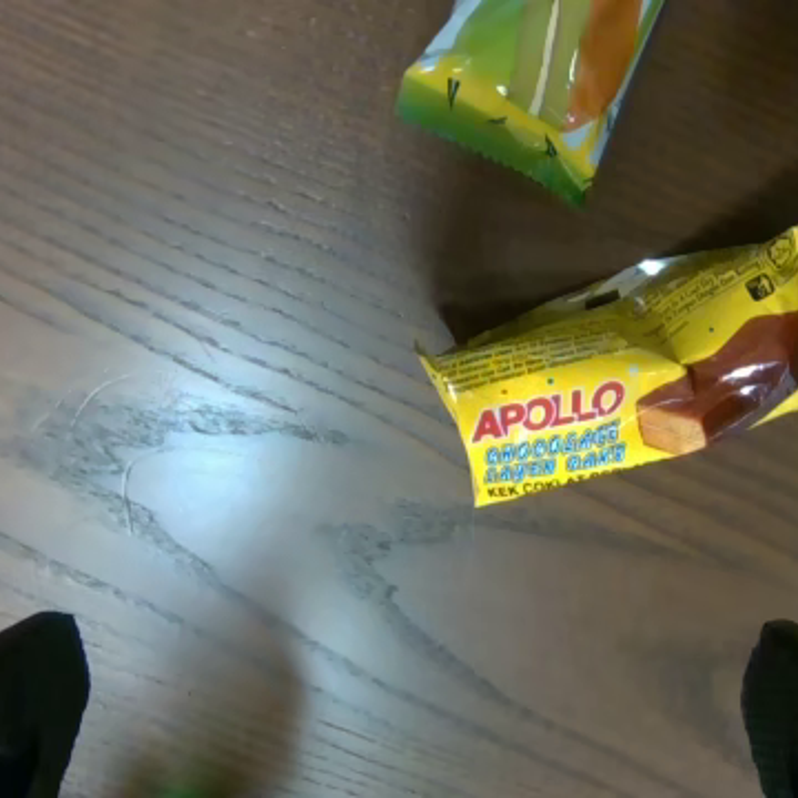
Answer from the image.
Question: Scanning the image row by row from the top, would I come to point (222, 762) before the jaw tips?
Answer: no

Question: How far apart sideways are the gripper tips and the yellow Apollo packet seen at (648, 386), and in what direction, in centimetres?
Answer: right: 6.0 cm

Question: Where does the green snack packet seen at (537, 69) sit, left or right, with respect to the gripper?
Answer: right

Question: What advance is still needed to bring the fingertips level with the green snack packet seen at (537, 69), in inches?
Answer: about 4.2 in

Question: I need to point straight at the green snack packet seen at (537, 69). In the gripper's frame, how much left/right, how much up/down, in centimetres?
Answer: right: 2.9 cm, up: 6.8 cm

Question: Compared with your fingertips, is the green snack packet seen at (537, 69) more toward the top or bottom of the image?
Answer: top

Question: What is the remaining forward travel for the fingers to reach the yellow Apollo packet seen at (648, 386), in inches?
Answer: about 3.7 in

